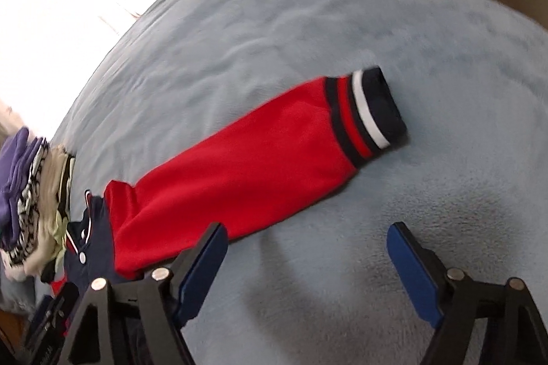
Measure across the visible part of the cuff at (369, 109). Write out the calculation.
Physical size ≈ 4.1 cm
Edge pixels: (332, 126), (393, 100)
Apparent size = √((393 - 332)² + (126 - 100)²) = 66 px
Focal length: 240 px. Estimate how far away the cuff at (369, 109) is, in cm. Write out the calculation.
Depth = focal length × physical size / apparent size = 240 × 4.1 / 66 = 14.9 cm
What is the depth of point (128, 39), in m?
0.644
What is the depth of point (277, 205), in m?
0.150
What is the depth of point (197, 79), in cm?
28.1
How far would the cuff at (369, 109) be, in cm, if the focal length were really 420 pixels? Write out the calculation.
Depth = focal length × physical size / apparent size = 420 × 4.1 / 66 = 26.1 cm
